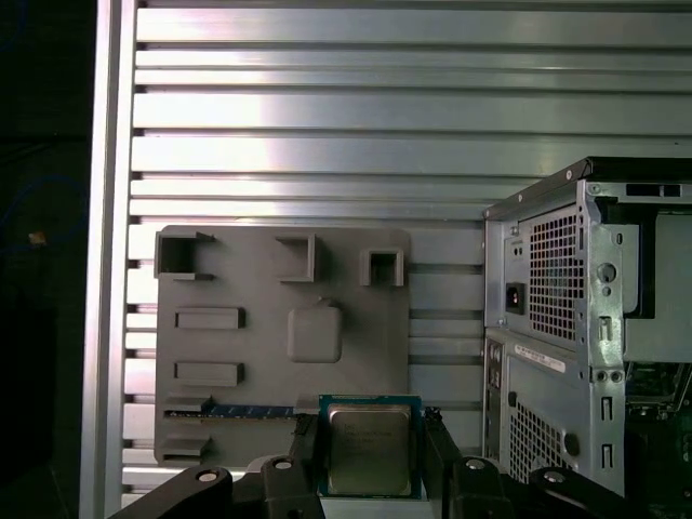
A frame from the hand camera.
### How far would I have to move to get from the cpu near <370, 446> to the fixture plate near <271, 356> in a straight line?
Roughly 0.231 m in a straight line.

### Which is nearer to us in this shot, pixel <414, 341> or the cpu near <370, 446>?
It's the cpu near <370, 446>.

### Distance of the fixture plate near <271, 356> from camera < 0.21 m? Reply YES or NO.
NO

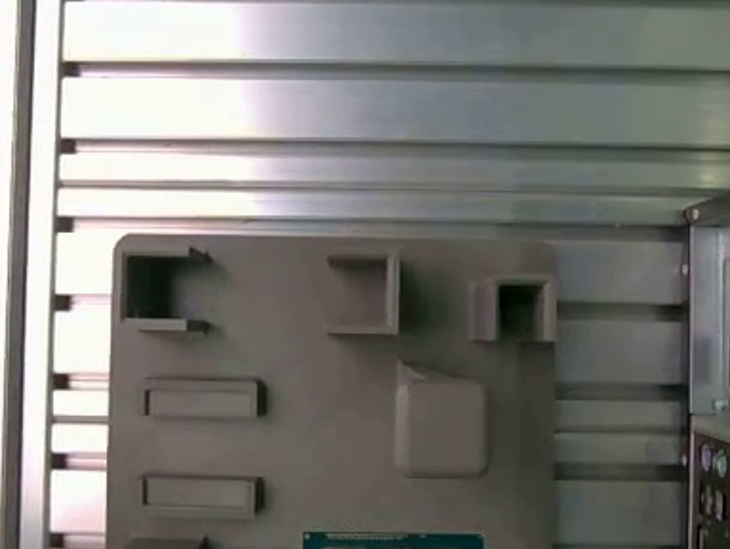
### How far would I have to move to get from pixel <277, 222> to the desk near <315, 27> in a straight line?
Roughly 0.102 m in a straight line.

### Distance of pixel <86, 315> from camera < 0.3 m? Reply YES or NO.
NO

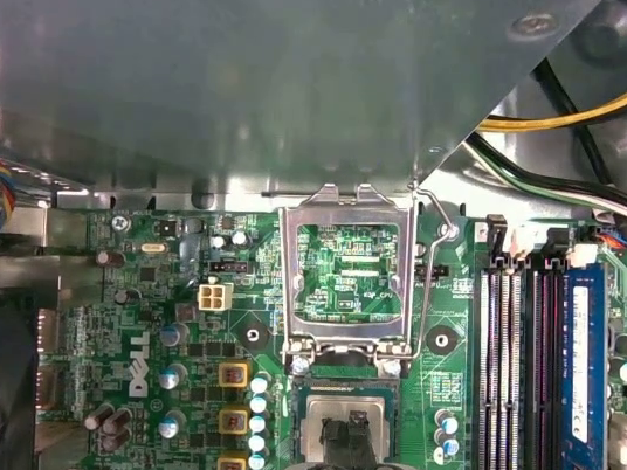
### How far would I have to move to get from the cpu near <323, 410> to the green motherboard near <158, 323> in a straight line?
Roughly 0.075 m in a straight line.

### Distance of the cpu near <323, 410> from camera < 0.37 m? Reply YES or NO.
YES

